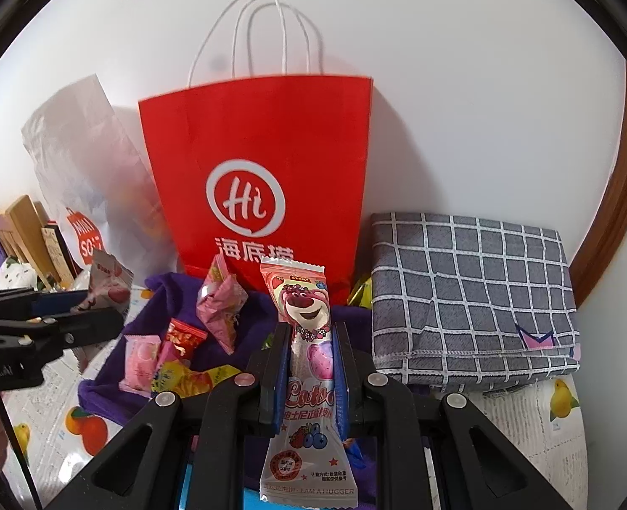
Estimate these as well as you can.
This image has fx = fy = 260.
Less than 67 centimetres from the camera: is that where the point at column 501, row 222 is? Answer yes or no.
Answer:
Yes.
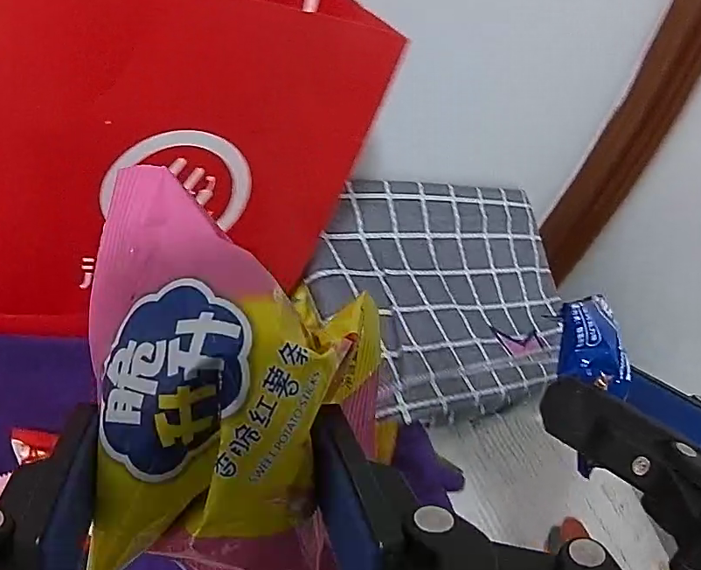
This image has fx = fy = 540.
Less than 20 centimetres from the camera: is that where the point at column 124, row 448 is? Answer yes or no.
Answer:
Yes.
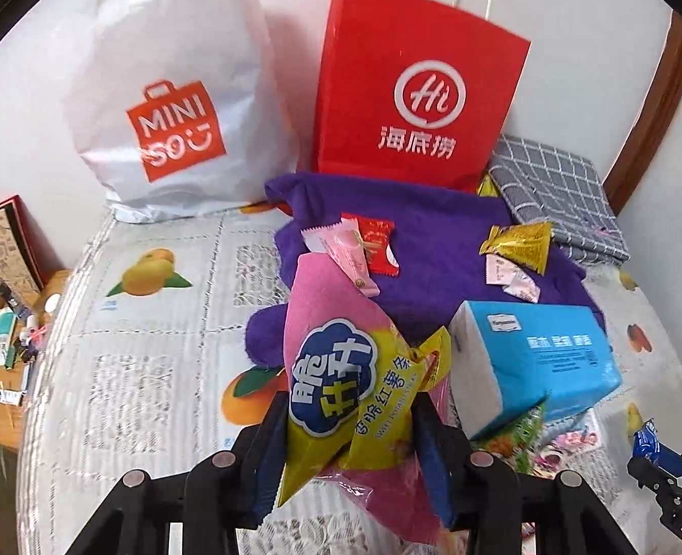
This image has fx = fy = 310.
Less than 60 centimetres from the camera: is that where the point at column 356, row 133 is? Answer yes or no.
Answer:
Yes.
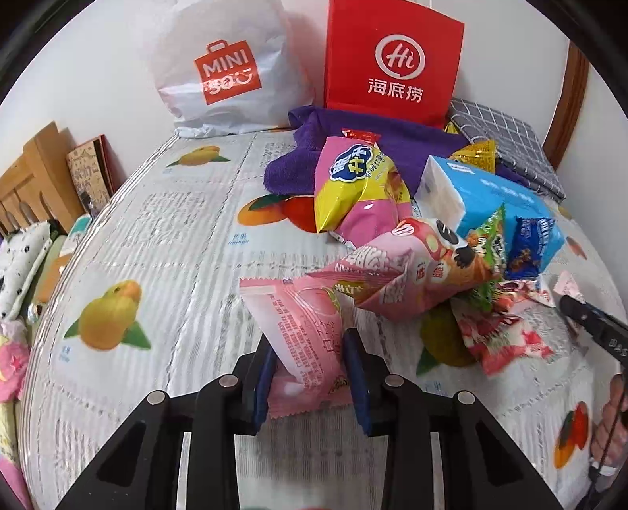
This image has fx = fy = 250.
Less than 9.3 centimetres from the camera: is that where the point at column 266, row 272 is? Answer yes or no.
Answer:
No.
